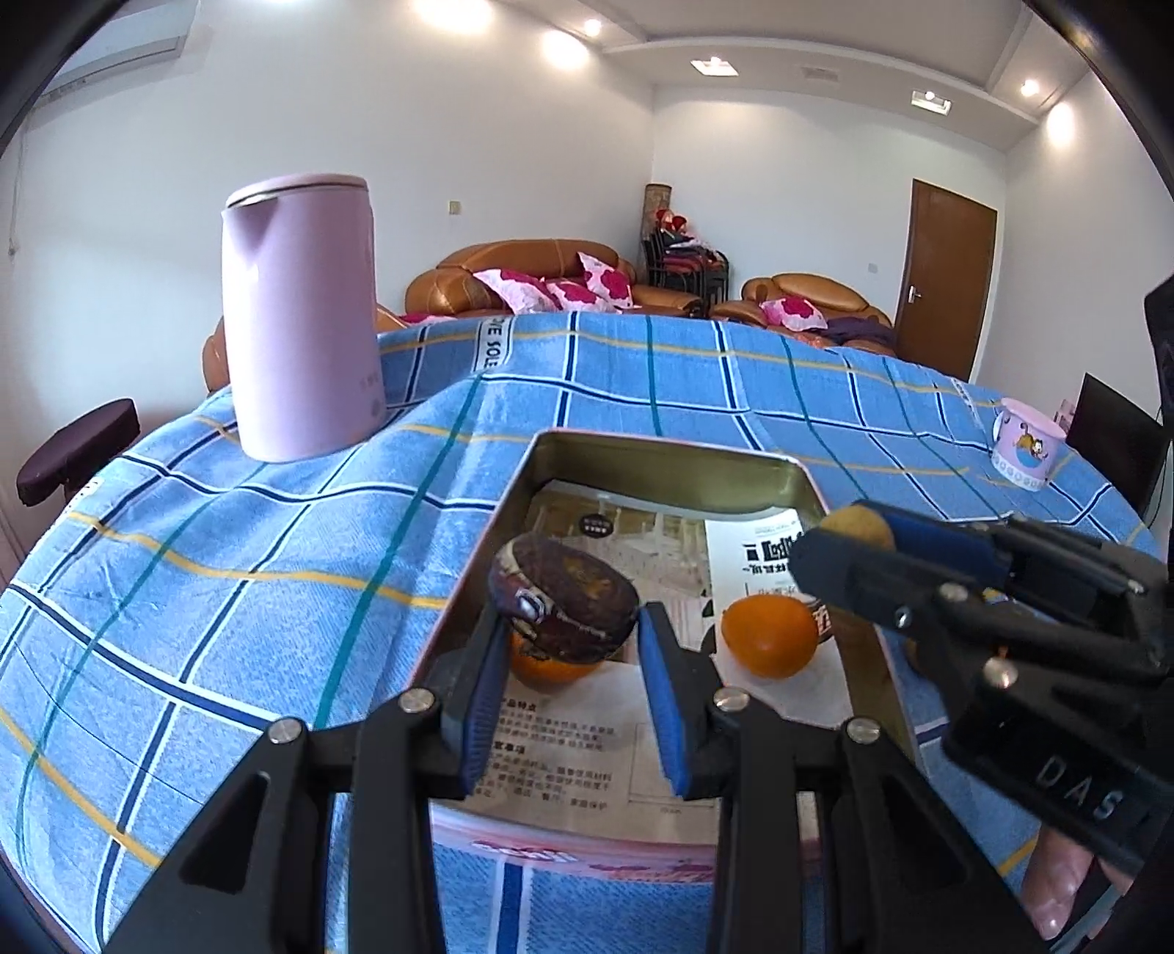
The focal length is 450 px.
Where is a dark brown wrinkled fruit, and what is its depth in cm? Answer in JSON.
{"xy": [564, 597], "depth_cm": 10.3}
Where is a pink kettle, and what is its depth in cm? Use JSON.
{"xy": [299, 236], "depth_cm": 22.1}
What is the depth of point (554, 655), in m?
0.10
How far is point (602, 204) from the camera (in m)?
3.25
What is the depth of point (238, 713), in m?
0.12
